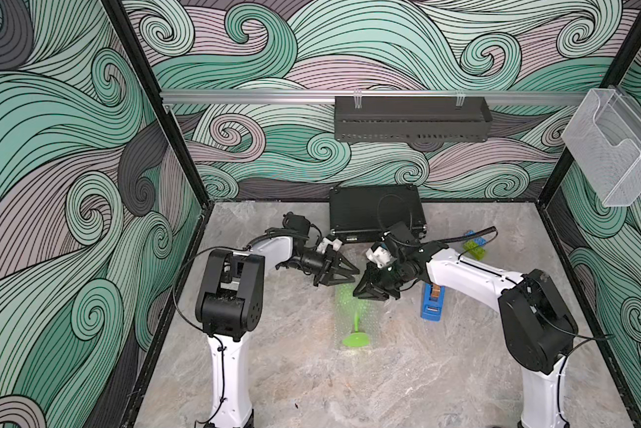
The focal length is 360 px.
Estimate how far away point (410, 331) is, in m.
0.935
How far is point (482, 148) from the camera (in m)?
1.130
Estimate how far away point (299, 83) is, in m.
0.966
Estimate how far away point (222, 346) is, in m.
0.592
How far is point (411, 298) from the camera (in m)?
0.993
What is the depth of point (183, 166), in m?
1.135
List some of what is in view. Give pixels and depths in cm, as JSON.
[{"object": "black case", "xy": [378, 211], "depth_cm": 79.8}]
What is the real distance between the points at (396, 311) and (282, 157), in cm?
60.3
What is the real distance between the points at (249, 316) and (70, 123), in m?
0.535
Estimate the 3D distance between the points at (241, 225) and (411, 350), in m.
0.667
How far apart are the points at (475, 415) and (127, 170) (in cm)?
100.6
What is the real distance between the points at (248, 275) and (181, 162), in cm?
71.8
